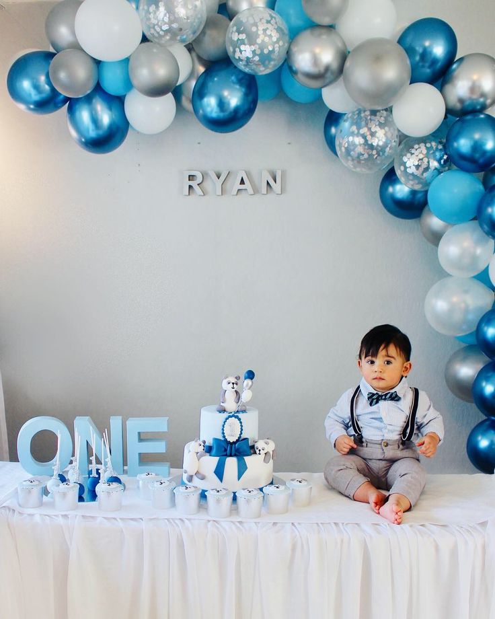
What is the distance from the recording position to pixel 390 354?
197 cm

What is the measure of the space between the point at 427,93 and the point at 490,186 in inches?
13.7

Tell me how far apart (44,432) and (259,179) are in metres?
1.33

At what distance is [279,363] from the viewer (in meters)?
2.54

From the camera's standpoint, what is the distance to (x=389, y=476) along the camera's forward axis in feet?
6.41

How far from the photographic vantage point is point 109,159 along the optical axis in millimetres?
2557

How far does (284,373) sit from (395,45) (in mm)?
1233

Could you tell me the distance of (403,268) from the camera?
248 cm

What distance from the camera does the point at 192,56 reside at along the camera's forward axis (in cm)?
220

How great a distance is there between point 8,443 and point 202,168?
134cm

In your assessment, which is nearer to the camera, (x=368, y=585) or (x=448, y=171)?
(x=368, y=585)

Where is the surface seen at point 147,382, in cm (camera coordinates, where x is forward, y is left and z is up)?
(259, 40, -29)

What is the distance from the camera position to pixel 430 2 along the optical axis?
243 cm

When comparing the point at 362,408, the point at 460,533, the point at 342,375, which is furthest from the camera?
the point at 342,375

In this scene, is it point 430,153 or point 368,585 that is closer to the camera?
point 368,585

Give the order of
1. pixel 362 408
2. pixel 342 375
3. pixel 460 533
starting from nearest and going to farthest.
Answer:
pixel 460 533 < pixel 362 408 < pixel 342 375

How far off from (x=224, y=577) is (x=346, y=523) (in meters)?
0.33

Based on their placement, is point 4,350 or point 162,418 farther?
point 4,350

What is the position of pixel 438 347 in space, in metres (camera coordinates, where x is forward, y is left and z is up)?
(2.48, -0.72, -0.14)

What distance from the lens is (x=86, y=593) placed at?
1648 mm

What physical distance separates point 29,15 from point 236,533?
211 centimetres

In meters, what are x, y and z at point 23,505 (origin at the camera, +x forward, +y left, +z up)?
(1.77, 0.61, -0.53)

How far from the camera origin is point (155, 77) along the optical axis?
199 centimetres
